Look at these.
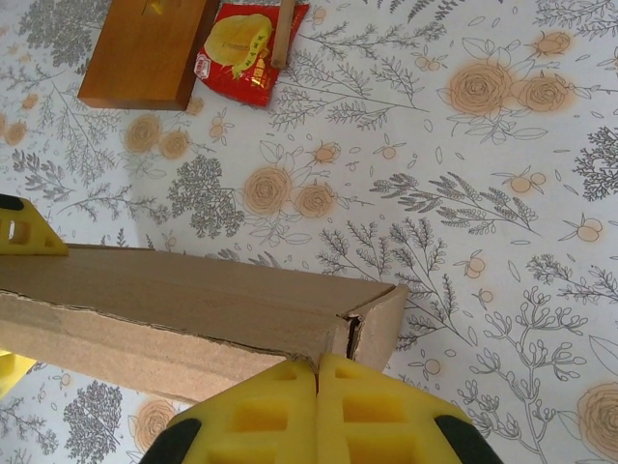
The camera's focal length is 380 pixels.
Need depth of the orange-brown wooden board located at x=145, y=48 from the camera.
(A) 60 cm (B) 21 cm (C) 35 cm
C
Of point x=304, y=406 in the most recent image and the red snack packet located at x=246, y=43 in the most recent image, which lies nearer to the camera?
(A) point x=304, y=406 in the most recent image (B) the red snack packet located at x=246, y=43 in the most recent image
A
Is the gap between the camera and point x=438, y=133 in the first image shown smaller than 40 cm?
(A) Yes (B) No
A
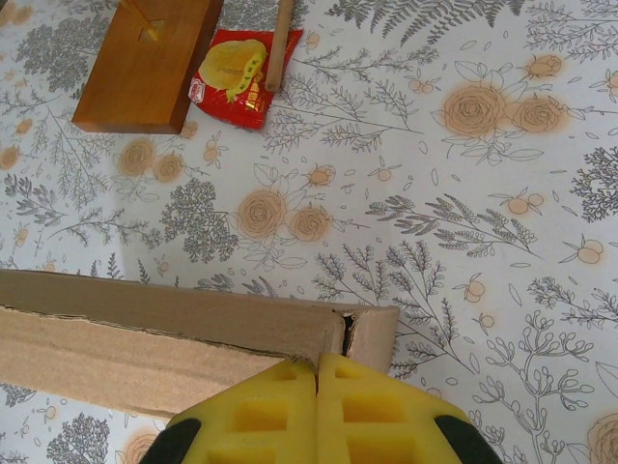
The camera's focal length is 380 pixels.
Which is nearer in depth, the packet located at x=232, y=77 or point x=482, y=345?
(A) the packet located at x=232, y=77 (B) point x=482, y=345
B
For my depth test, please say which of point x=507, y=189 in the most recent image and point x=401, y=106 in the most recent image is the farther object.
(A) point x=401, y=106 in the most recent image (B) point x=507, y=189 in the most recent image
A
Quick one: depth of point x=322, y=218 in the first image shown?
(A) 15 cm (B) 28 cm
B
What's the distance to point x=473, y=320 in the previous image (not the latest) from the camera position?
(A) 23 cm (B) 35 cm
A
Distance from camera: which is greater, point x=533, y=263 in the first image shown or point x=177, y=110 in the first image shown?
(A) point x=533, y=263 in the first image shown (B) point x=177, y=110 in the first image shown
B
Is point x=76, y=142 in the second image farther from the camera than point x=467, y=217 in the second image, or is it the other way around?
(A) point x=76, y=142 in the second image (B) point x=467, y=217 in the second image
A
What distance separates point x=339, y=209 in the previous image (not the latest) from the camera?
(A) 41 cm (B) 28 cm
B
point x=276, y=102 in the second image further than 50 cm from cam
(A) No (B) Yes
A
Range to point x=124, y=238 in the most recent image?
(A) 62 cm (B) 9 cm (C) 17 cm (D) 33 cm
D
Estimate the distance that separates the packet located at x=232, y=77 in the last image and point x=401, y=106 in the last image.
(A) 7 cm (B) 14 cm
B
